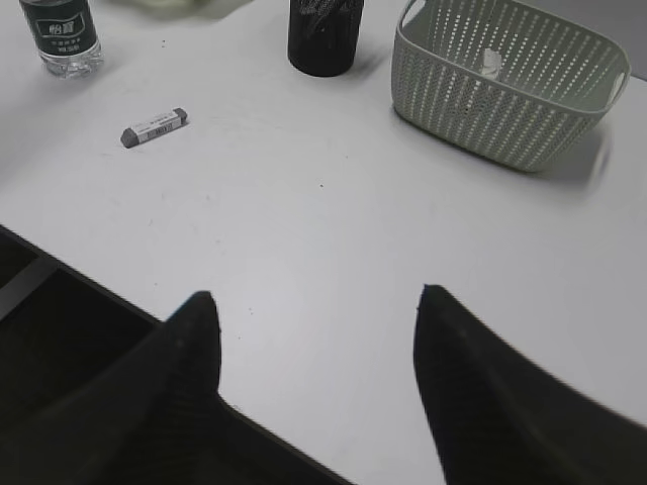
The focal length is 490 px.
With respect to the fingers, the basket @ [518, 110] is located on the right.
To line up with the eraser @ [140, 133], the gripper must shift left.
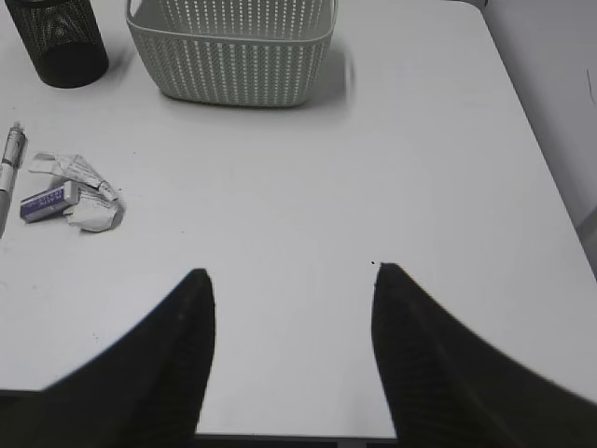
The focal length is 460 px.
With respect to the fingers, the basket @ [220, 51] is located on the left.
To line up with the paper @ [94, 214], the gripper must shift left.
